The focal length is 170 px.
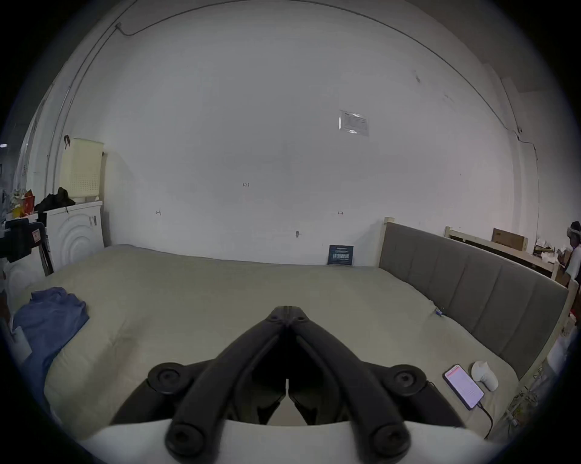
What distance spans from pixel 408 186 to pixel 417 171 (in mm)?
168

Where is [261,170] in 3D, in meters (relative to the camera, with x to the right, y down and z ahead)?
(-0.175, -0.373, 0.977)

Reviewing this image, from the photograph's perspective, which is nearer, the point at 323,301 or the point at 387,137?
the point at 323,301

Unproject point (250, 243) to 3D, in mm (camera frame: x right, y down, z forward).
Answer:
(-249, 72, 1057)

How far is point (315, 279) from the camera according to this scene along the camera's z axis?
84.7cm

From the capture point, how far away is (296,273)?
90.9 centimetres

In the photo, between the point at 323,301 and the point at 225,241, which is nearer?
the point at 323,301

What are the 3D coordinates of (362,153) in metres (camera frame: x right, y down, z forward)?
(0.484, -0.532, 1.012)

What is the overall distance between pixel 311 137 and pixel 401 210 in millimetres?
838

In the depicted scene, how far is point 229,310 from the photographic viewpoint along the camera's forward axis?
0.530 m

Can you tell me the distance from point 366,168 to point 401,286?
0.772 m

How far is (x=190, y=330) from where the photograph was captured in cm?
39.3

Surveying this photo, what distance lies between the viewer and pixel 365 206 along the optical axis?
3.559 feet

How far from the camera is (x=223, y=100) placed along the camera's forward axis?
2.779ft

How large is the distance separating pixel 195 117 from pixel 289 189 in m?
0.806

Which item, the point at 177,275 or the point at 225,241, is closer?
the point at 177,275

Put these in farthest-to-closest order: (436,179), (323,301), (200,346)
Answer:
(436,179) > (323,301) > (200,346)

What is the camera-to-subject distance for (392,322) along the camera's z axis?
47.8 cm

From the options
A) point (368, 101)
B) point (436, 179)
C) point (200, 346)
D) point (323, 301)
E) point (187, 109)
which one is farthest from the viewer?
point (436, 179)

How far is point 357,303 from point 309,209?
0.626m

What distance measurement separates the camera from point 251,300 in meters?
0.609

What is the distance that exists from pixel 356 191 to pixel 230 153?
830 mm

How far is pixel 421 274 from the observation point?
2.127 feet
